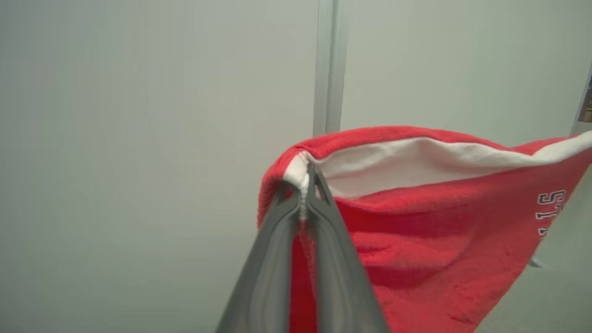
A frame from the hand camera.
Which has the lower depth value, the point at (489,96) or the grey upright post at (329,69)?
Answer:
The grey upright post at (329,69), it seems.
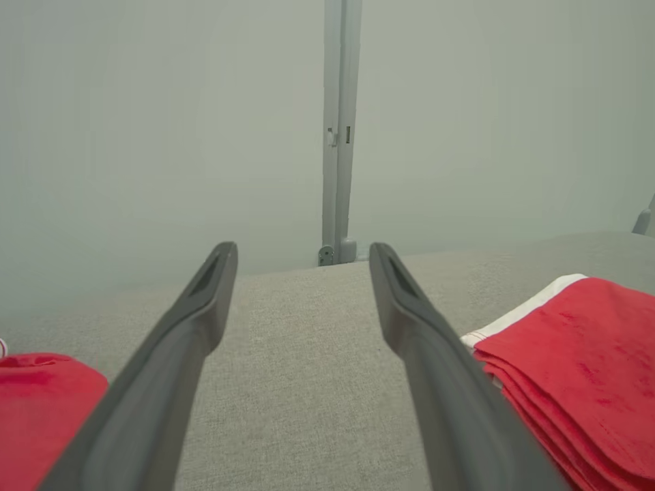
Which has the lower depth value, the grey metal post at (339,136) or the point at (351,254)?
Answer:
The grey metal post at (339,136), it seems.
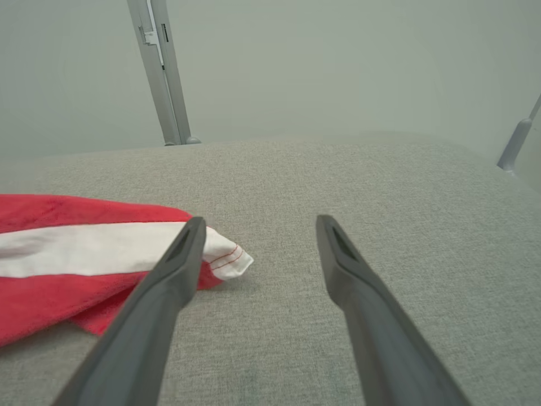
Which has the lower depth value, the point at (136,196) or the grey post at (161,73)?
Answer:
The point at (136,196), it seems.
